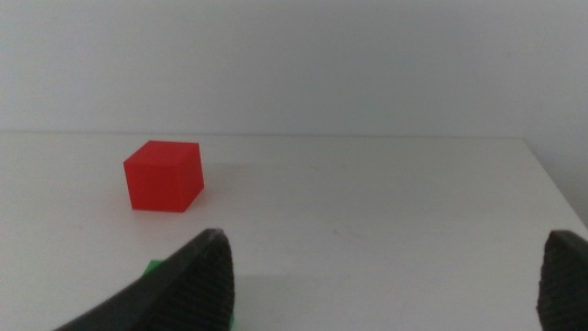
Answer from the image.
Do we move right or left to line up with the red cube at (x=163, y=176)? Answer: Left.
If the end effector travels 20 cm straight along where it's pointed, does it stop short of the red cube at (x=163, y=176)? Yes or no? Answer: Yes.
